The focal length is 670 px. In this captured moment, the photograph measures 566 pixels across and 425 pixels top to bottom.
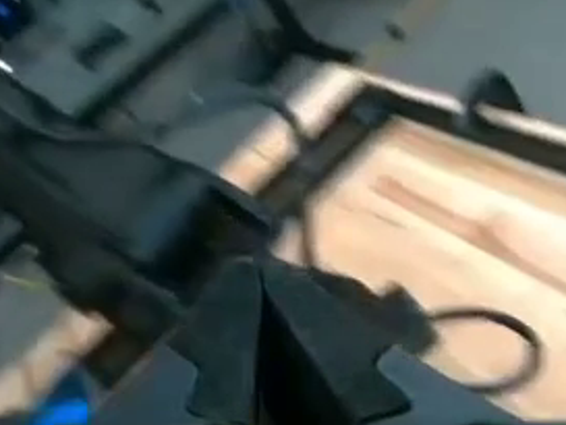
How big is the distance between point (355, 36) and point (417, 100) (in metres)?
2.234

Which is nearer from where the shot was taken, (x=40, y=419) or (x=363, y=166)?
(x=40, y=419)

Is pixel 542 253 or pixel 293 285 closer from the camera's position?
pixel 293 285

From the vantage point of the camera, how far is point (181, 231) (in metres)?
0.376

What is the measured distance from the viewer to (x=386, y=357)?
0.242 ft

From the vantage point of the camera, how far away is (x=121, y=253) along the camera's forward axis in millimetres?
373

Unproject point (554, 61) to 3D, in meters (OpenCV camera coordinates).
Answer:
(0.816, -0.464, 2.124)

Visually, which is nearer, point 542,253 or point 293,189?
point 542,253

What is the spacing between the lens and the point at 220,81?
3.135 m

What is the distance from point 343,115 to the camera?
823mm

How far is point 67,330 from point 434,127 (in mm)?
507

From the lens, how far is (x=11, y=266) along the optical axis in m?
1.028

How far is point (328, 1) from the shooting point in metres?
3.264

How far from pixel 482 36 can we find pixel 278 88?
0.879 meters

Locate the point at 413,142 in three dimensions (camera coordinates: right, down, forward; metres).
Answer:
(0.139, -0.078, 0.750)

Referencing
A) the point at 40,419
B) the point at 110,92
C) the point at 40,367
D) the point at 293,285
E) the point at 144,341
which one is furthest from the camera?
the point at 110,92

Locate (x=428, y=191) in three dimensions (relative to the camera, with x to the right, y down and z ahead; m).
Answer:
(0.140, -0.022, 0.686)

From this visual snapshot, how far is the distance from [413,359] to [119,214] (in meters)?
0.326

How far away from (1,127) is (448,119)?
1.568 feet

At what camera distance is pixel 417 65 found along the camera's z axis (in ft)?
8.192

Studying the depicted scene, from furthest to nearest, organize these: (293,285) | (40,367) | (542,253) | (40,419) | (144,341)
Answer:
(40,367) > (144,341) > (40,419) > (542,253) > (293,285)

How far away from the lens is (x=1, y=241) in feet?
3.298

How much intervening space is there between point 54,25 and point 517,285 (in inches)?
45.94
